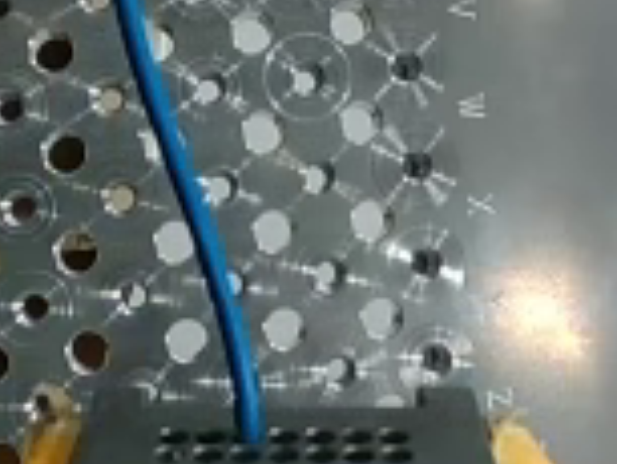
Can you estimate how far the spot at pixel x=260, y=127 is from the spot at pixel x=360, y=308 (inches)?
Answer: 1.7 in.
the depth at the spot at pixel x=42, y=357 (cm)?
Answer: 23.9 cm.
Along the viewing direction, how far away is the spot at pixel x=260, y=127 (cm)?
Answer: 24.4 cm.
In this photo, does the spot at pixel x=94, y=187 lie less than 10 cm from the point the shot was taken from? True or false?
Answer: False.
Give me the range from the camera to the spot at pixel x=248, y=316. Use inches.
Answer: 9.6 in.
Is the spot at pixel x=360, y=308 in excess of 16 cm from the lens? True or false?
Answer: True.
